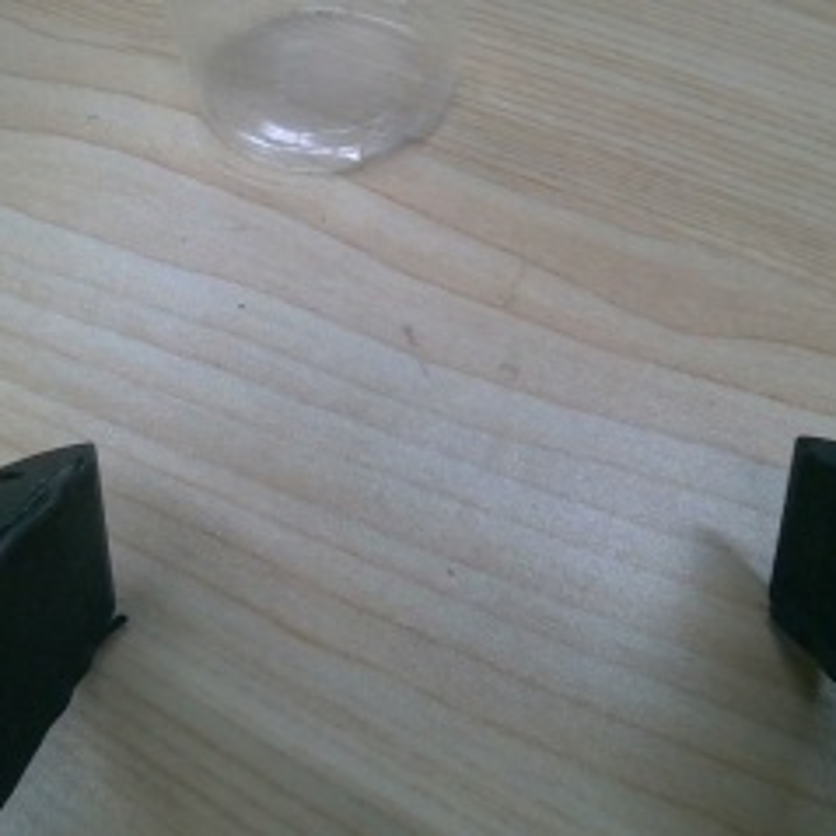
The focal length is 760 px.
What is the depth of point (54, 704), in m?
0.072
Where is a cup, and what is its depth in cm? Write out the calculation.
Location: (323, 75)
Edges: (197, 85), (452, 85)
Size in pixels = 452 - 197 = 255 px
Actual size ≈ 4.9 cm
Depth = focal length · actual size / size in pixels = 760 · 4.9 / 255 = 14.6 cm
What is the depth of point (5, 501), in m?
0.070
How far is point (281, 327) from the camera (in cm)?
12.1
